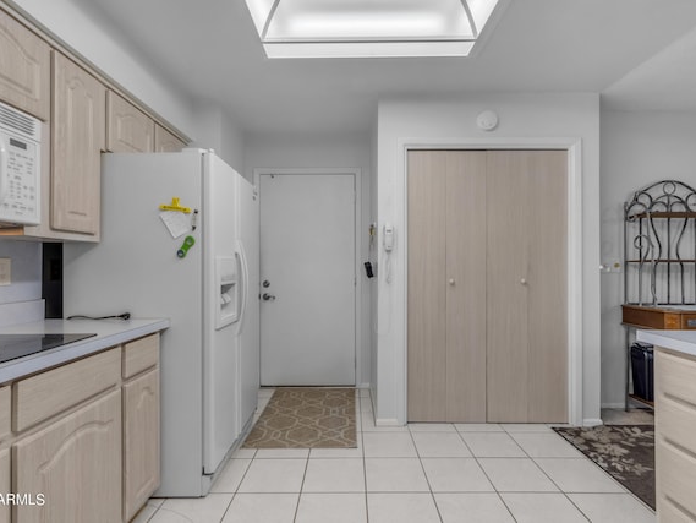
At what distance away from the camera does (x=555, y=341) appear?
3058 millimetres

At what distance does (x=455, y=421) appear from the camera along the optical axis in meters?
3.08

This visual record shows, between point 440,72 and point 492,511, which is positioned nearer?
point 492,511

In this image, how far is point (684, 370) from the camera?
1474mm

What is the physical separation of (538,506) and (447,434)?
90 centimetres

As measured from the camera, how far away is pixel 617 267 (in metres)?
3.40

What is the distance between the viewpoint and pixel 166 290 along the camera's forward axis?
2081 millimetres

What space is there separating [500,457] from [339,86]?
8.56ft

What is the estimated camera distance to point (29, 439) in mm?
1230

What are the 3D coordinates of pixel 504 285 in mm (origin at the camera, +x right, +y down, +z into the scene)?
(1138, 177, 3069)

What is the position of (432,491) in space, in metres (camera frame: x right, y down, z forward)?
(0.43, 1.18, 2.16)

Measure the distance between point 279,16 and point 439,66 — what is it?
1.00 meters

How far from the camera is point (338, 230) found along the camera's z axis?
13.3ft

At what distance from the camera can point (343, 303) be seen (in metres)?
4.05

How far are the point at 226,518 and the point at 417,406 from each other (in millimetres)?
1574

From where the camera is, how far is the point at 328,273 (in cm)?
406

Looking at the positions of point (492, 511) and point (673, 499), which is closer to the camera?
point (673, 499)

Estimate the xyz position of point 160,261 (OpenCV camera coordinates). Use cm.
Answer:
(-92, 0, 208)

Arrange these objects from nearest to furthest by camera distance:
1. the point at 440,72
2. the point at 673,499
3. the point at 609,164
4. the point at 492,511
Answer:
the point at 673,499 < the point at 492,511 < the point at 440,72 < the point at 609,164

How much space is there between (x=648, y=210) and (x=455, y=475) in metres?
2.45

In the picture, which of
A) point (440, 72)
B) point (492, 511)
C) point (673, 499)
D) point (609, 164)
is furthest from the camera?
point (609, 164)

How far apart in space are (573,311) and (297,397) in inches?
91.5

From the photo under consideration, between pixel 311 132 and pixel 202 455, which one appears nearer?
pixel 202 455
